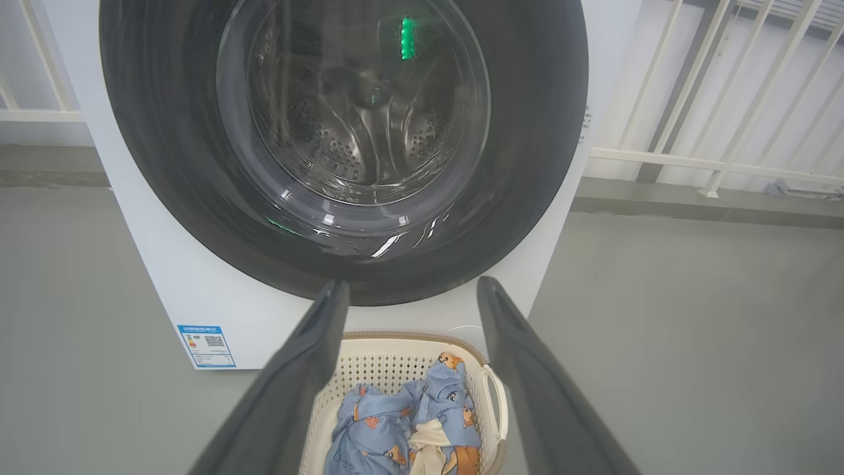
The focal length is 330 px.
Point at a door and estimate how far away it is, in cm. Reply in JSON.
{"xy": [527, 198], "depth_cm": 39.1}
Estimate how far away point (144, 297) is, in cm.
71.3
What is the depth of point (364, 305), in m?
0.47
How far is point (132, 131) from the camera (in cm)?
32.1
